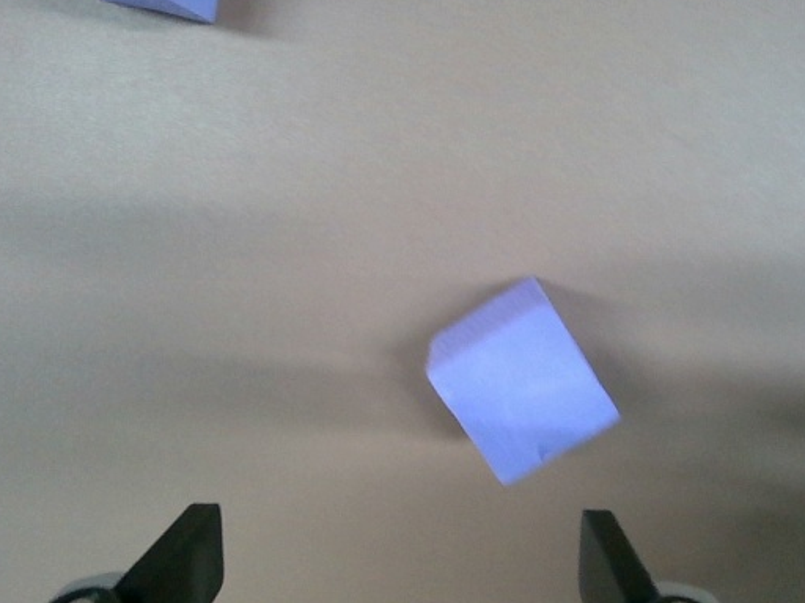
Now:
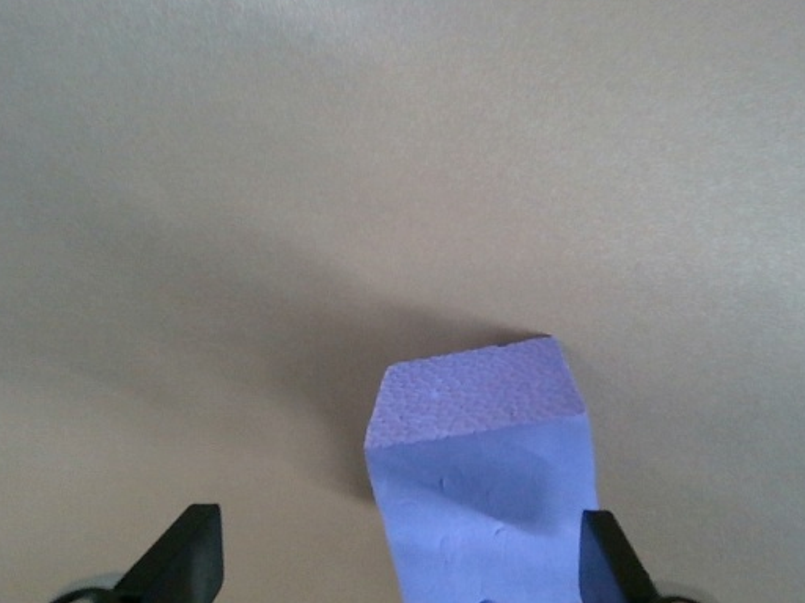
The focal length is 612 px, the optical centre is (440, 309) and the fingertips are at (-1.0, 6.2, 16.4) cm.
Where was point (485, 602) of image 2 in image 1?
[542, 450]
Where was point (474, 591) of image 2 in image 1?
[532, 443]
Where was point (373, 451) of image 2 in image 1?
[436, 380]
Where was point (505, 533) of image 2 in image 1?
[534, 395]
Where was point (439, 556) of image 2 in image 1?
[501, 429]
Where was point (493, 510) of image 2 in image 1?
[521, 383]
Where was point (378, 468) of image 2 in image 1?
[442, 387]
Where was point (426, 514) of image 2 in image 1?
[482, 402]
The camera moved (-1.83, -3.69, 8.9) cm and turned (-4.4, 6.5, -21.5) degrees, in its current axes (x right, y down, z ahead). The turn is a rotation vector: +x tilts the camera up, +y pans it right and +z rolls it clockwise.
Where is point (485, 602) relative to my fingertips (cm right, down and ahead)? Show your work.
In image 1: (542, 450)
Lens distortion: small
With the camera's turn undone = (542, 450) rotated by (4.4, -6.5, 21.5) degrees = (424, 415)
Disparity in y = 415 − 602 = -187 px
Pixels from centre = 415 − 309 = 106 px
Depth = (focal length × move down − pixels from centre × move ahead) / disparity = (612 × (-3.69) − 106 × 8.9) / (-187) = (-2258.28 − 943.4) / (-187) = -3201.68 / (-187) = 17.1 cm
Right of the camera = (x − centre x) × depth / focal length = (485 − 440) × 17.1 / 612 = 1.3 cm
Down from the camera = (y − centre y) × depth / focal length = (602 − 309) × 17.1 / 612 = 8.2 cm
From the fingertips = (right, down, depth) − fingertips = (1.3, 8.2, 17.1) − (-1.0, 6.2, 16.4) = (2.3, 2.0, 0.7) cm
Between the fingers? no
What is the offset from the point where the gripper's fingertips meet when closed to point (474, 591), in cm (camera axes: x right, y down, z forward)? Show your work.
In image 1: (532, 443)
Lens distortion: small
With the camera's turn undone = (532, 443) rotated by (4.4, -6.5, 21.5) degrees = (417, 406)
Disparity in y = 406 − 591 = -185 px
Pixels from centre = 406 − 309 = 97 px
Depth = (focal length × move down − pixels from centre × move ahead) / disparity = (612 × (-3.69) − 97 × 8.9) / (-185) = (-2258.28 − 863.3) / (-185) = -3121.58 / (-185) = 16.9 cm
Right of the camera = (x − centre x) × depth / focal length = (474 − 440) × 16.9 / 612 = 0.9 cm
Down from the camera = (y − centre y) × depth / focal length = (591 − 309) × 16.9 / 612 = 7.8 cm
From the fingertips = (right, down, depth) − fingertips = (0.9, 7.8, 16.9) − (-1.0, 6.2, 16.4) = (1.9, 1.6, 0.5) cm
Between the fingers? maybe
